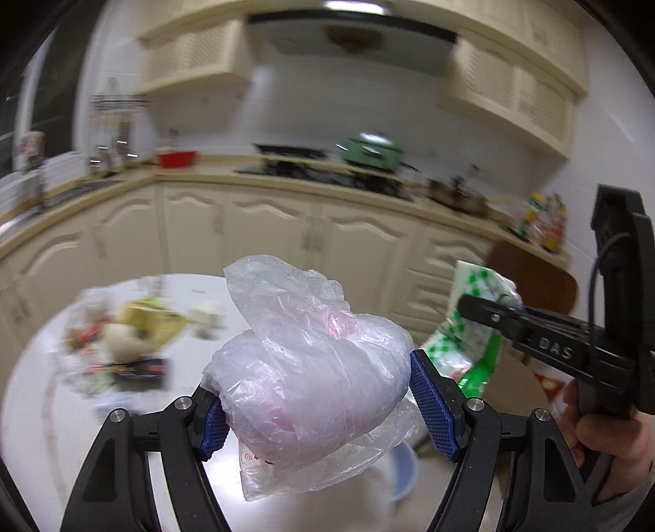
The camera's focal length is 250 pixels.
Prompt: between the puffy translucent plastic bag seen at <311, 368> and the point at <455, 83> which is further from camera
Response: point at <455, 83>

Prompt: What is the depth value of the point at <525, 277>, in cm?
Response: 69.8

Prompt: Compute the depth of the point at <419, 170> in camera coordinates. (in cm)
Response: 125.2

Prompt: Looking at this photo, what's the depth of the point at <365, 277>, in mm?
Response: 1071

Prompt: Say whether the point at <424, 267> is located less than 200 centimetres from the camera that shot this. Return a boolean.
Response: true

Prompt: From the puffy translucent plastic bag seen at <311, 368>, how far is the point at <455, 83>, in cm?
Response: 135.7

